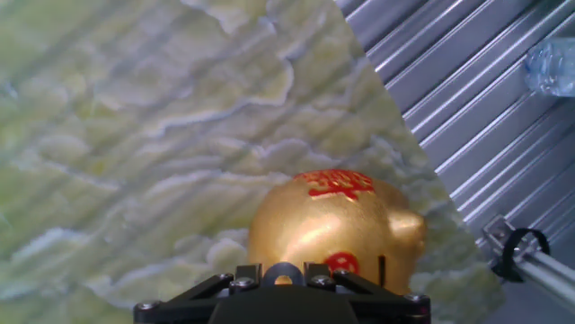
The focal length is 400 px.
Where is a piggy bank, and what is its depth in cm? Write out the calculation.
Location: (334, 219)
Opposite edges: (257, 211), (424, 241)
Apparent size = √((424 − 257)² + (241 − 211)²) = 170 px
Physical size ≈ 13.8 cm
Depth = focal length × physical size ÷ apparent size = 400 × 13.8 ÷ 170 = 32.5 cm
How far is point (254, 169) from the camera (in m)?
0.388
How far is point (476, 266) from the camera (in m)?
0.505
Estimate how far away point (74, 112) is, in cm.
33.0
